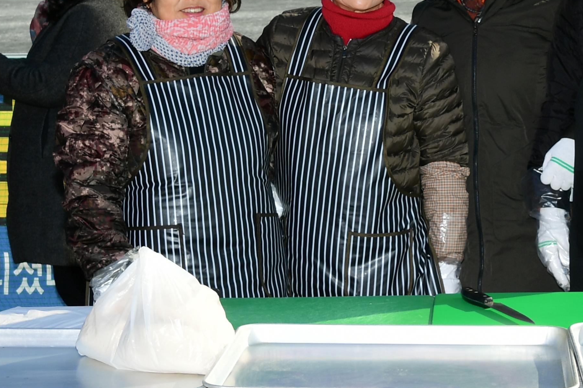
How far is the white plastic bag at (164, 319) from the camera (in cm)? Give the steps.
Opposite edges: (99, 297), (210, 370)
Real size ≈ 23.9 cm
Size in pixels = √((210 - 99)² + (370 - 297)²) = 133 px
Focal length ≈ 1020 px
Distance = focal length · real size / size in pixels = 1020 · 23.9 / 133 = 183.3 cm
